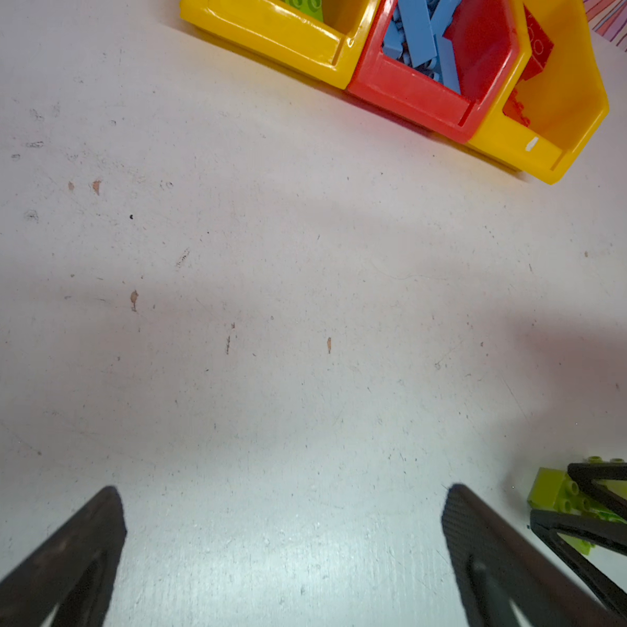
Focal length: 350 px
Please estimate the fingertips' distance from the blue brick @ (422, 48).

I estimate 329 mm.

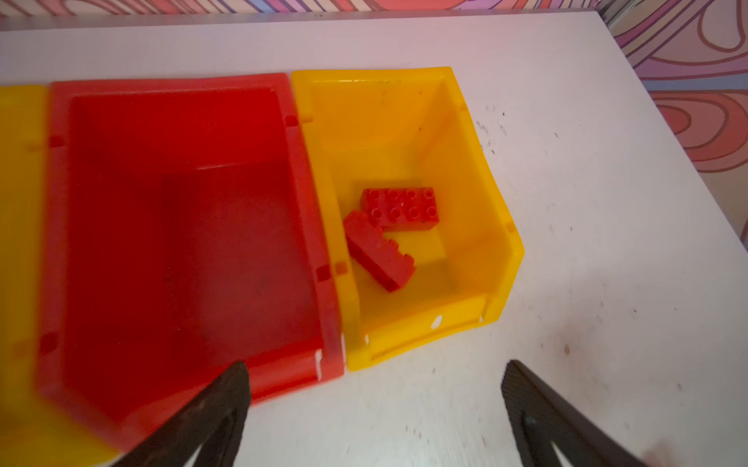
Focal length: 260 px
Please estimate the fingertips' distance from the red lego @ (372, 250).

I estimate 103 mm.

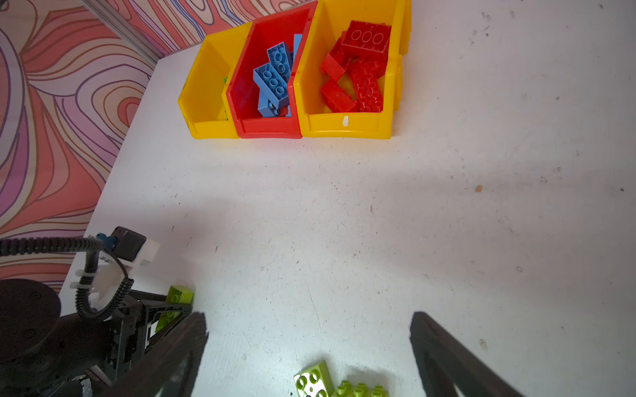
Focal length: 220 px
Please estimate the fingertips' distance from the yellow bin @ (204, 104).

I estimate 448 mm.

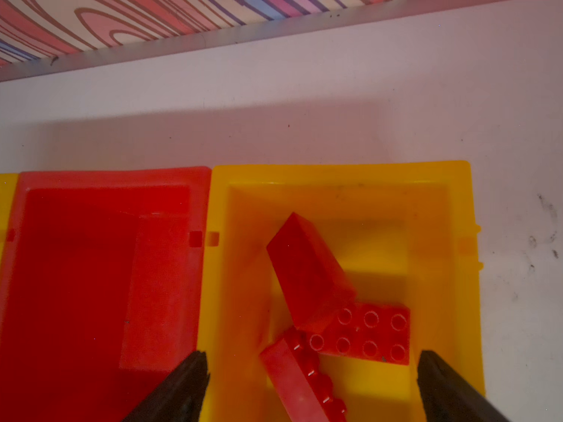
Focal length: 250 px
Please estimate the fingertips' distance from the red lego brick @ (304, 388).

I estimate 65 mm.

